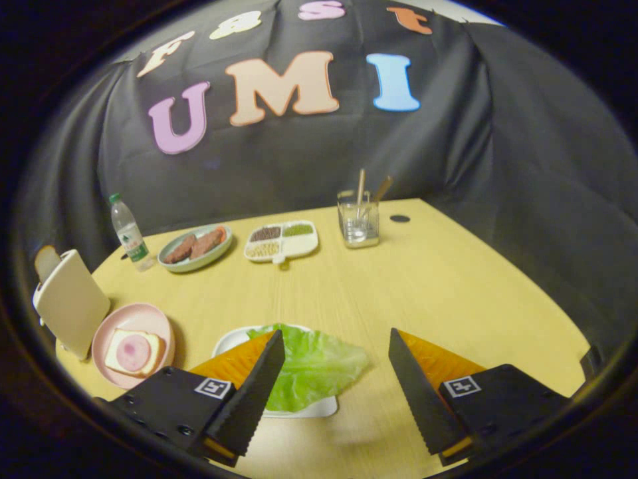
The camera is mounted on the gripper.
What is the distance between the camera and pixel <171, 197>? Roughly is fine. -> 0.74 metres.
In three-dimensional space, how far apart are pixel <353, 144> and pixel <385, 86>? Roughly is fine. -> 0.30 metres.
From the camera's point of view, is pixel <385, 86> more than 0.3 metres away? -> Yes.
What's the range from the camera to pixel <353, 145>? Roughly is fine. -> 0.69 metres.
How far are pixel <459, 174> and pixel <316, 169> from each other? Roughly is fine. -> 0.53 metres.
